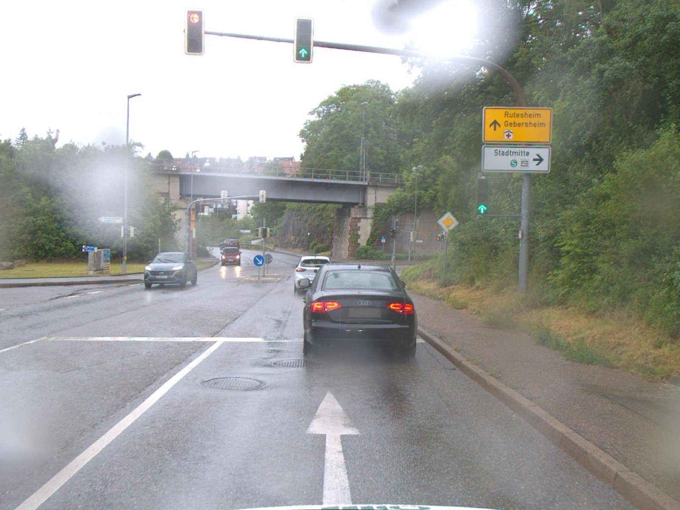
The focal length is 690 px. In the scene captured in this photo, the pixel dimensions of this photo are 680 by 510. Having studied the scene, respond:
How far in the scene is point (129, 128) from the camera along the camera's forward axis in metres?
39.9

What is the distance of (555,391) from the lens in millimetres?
7400

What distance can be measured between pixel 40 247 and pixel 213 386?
1999 inches

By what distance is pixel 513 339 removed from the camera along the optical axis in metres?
12.3

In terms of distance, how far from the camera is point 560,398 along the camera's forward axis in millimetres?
7095

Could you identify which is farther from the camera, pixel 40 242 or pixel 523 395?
pixel 40 242

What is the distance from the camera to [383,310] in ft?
31.9

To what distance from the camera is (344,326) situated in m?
9.68

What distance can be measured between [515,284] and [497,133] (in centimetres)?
475

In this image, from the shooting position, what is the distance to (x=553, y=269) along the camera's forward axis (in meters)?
16.4

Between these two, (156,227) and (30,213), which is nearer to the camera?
(30,213)

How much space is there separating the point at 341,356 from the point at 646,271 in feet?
17.9

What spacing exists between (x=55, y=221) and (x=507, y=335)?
49.2 m

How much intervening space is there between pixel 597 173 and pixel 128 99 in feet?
99.3

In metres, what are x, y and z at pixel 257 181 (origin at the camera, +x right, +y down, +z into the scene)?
(-8.83, -7.51, 73.75)

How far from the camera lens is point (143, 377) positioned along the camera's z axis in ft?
27.8

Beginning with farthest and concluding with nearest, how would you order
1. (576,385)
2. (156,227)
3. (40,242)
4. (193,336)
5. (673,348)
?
1. (156,227)
2. (40,242)
3. (193,336)
4. (673,348)
5. (576,385)

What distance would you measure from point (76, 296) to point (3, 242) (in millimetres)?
32221

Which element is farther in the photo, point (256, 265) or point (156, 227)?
point (156, 227)

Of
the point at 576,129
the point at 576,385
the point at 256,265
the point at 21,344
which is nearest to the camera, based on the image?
the point at 576,385

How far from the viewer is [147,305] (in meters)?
20.2

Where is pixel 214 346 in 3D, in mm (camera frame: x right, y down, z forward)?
(-2098, 1458, 11465)

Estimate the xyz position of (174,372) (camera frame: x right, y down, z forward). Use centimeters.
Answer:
(-207, 141, 862)
